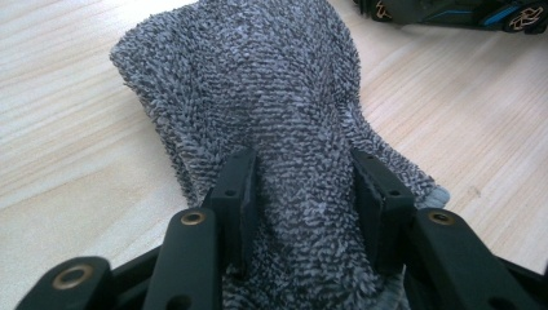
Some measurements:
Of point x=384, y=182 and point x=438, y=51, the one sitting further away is point x=438, y=51.
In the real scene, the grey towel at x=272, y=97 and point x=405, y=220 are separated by 53 mm, point to point.
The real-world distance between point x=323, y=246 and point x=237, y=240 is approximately 25 mm.
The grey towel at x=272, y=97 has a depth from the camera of 92 mm.
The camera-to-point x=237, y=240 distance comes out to 72 mm.
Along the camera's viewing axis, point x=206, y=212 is 70 mm out.
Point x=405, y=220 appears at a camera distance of 73 mm.
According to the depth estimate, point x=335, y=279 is 76 mm from the camera.
